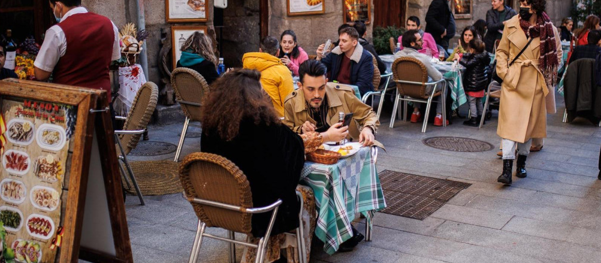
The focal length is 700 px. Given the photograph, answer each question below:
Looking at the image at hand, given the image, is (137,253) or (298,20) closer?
(137,253)

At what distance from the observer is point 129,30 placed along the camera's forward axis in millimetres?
8060

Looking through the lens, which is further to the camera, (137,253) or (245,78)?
(137,253)

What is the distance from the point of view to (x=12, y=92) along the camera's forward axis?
3593 mm

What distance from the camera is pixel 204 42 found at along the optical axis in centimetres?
736

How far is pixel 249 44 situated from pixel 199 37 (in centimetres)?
361

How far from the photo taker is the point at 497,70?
6.39 metres

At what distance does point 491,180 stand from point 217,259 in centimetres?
310

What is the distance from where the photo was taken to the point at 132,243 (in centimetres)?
477

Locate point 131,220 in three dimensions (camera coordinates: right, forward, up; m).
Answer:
(-1.28, 5.27, -0.68)

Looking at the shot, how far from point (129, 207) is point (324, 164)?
6.93ft

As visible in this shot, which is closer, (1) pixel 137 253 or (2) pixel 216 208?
(2) pixel 216 208

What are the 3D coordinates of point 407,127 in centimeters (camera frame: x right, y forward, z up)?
(138, 898, 5)

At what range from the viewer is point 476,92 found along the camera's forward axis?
9133mm

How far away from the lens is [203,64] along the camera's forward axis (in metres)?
7.28

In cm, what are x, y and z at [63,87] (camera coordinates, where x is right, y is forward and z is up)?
(-118, 347, 22)

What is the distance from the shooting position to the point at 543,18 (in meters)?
6.27

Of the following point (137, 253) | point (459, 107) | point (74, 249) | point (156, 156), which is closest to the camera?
point (74, 249)

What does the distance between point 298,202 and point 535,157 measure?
4308 mm

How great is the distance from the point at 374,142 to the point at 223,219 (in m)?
1.31

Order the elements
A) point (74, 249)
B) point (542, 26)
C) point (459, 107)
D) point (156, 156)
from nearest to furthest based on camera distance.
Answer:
point (74, 249), point (542, 26), point (156, 156), point (459, 107)

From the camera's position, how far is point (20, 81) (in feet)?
11.9

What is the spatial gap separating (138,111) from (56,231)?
80.2 inches
